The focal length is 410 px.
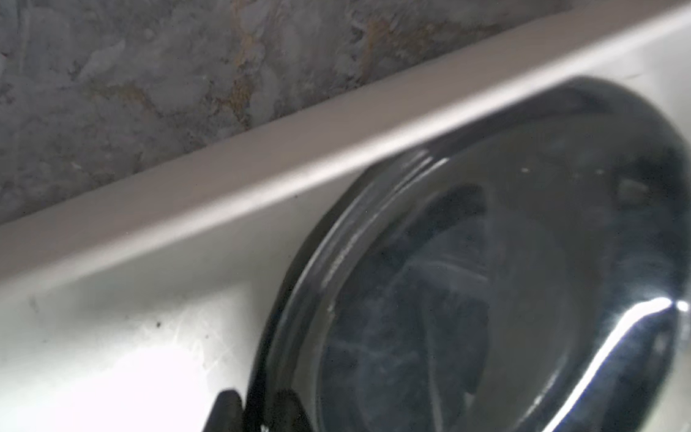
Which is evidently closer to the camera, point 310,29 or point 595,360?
point 310,29

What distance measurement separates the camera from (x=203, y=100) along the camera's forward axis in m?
0.109

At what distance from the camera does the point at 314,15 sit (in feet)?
0.375

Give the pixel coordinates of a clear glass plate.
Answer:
(663, 424)

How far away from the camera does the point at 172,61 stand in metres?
0.103

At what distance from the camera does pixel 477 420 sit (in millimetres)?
146

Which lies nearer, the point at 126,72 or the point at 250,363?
the point at 126,72

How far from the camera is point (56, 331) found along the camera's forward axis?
0.107 metres

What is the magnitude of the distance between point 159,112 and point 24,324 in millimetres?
68

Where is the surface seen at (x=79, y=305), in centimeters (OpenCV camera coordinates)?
(-7.6, 2.4, 10.8)

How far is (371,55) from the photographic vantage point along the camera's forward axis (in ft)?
0.405

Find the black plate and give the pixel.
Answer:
(510, 315)

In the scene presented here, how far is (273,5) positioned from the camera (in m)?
0.109

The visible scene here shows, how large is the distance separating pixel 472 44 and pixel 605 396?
0.374ft

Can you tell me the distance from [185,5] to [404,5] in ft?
0.209

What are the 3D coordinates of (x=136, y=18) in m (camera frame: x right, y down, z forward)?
(-0.055, -0.049, 0.097)

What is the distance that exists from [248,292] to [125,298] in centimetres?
3.6

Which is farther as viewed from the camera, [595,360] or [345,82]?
[595,360]

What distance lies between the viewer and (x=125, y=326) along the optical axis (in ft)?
0.373
